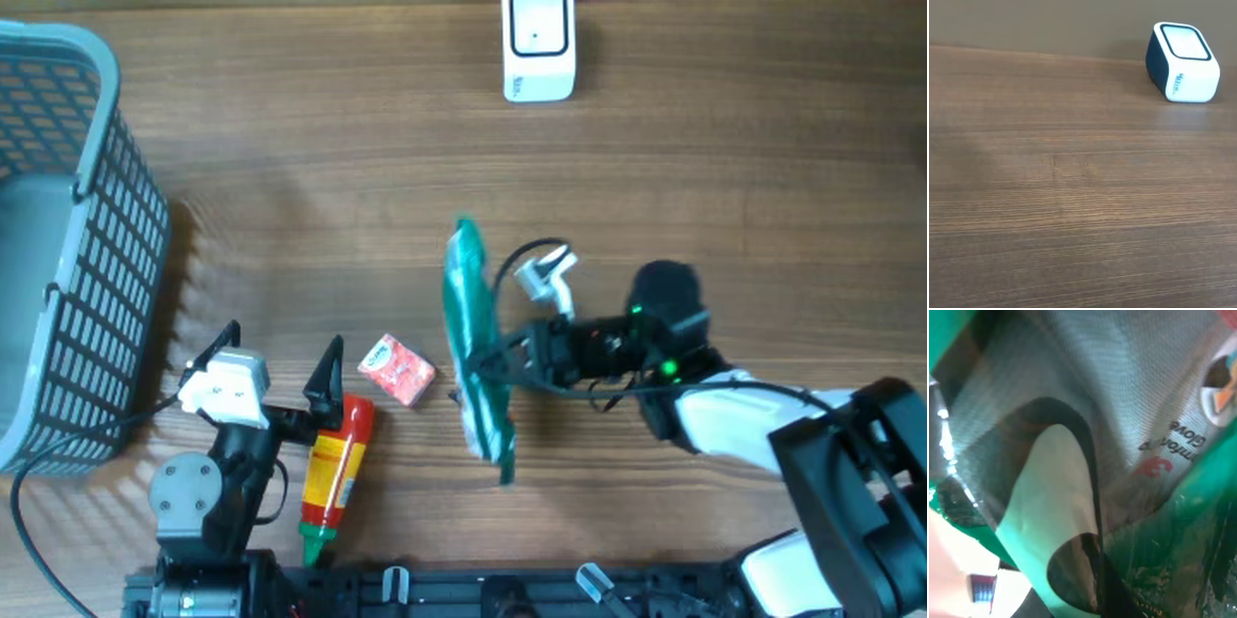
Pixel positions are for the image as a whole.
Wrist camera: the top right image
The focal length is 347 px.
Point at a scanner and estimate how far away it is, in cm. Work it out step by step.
Position in the image: (1183, 62)
Opposite edges: (1145, 62), (1217, 62)
Size in pixels = 1217 - 1145 = 72 px
Actual size ≈ 11.3 cm
Depth = focal length · actual size / size in pixels = 347 · 11.3 / 72 = 54.5 cm
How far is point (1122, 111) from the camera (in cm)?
48.5
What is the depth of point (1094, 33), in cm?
61.1
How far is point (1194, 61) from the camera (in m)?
0.519
